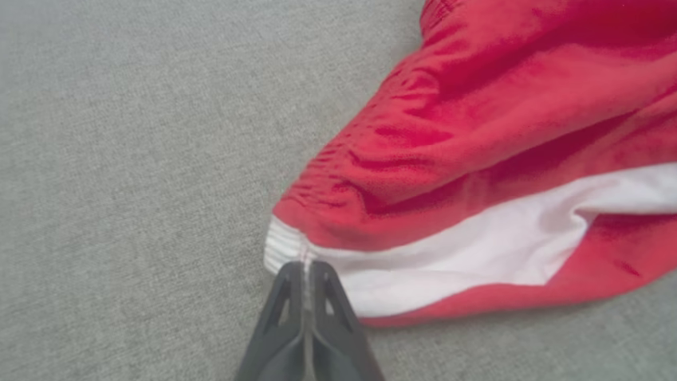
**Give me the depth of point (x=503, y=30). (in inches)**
4.7

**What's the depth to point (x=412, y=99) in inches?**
4.4

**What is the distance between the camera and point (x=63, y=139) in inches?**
6.0

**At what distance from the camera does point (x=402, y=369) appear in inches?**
4.4

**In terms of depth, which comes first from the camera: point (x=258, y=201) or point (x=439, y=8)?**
point (x=258, y=201)

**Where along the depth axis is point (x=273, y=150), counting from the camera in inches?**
6.1

